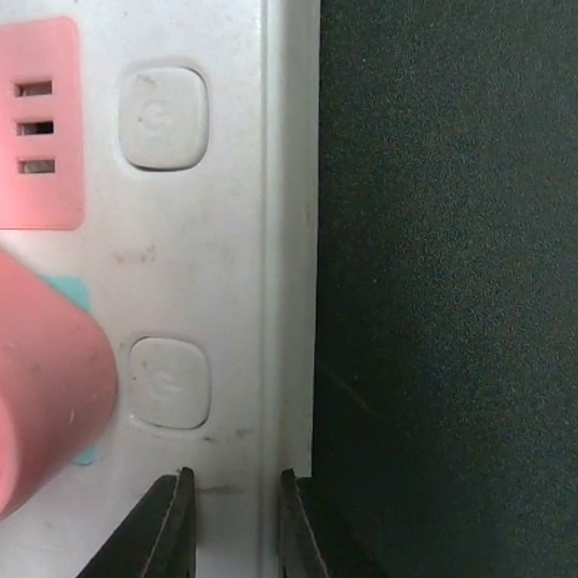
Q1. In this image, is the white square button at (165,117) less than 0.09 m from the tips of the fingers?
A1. yes

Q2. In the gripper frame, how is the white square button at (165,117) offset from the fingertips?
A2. 0.011 m to the left, 0.059 m up, 0.016 m forward

